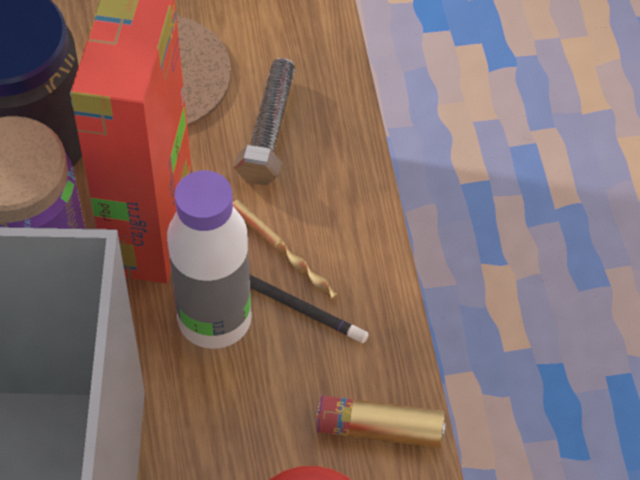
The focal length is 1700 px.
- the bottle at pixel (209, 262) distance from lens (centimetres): 91.1
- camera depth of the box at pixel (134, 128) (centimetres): 88.2
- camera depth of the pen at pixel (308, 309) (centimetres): 99.5
